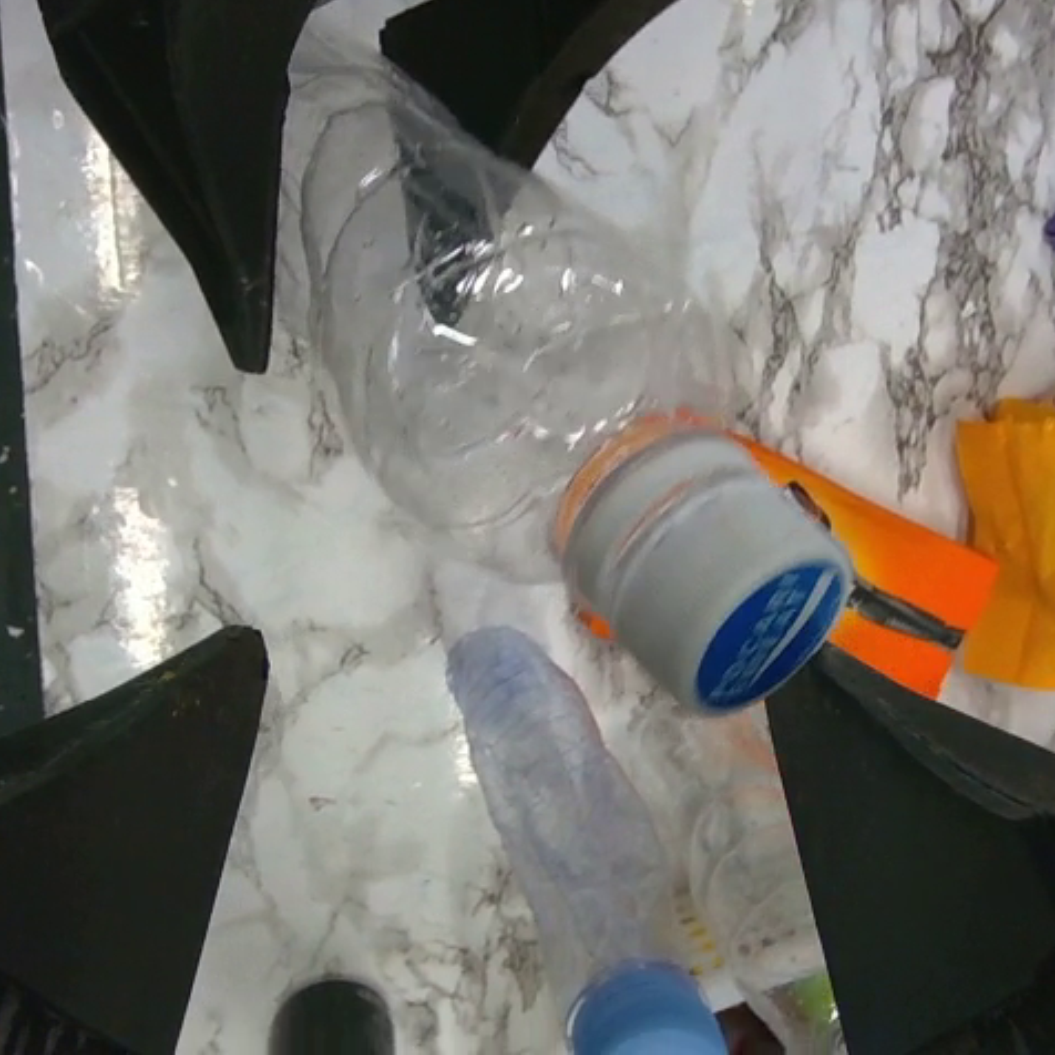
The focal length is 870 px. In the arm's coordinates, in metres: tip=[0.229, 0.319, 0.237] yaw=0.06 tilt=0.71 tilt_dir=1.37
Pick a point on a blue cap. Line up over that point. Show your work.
Blue cap: at (643, 1009)
Where the gripper would land: (412, 478)
Offset right in the picture ~ 0.029 m
Offset up in the picture ~ -0.088 m
Picture right, in the arm's axes = (cos(yaw), sin(yaw)) = (cos(0.06), sin(0.06)) = (0.998, 0.060)
Picture up, in the arm's axes = (-sin(yaw), cos(yaw)) = (-0.060, 0.998)
Move = offset right * picture right + offset up * picture up = 0.029 * (0.998, 0.060) + (-0.088) * (-0.060, 0.998) = (0.034, -0.086) m
Goal = tip + move = (0.229, 0.319) + (0.034, -0.086) = (0.263, 0.233) m
Length of the move = sqrt(0.034**2 + (-0.086)**2) = 0.092 m
Lined up already (within 0.02 m)? 0.092 >= 0.02, so no
